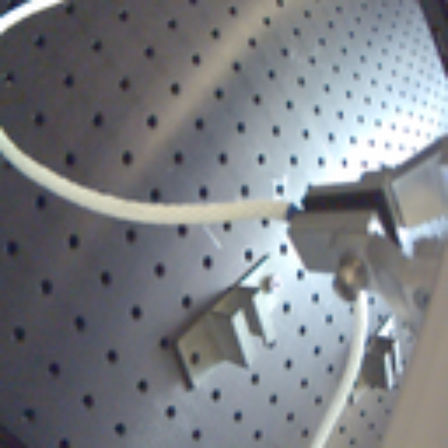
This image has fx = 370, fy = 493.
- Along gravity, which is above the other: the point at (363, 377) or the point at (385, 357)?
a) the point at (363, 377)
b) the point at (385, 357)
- b) the point at (385, 357)
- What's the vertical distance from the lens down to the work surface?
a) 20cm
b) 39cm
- a) 20cm
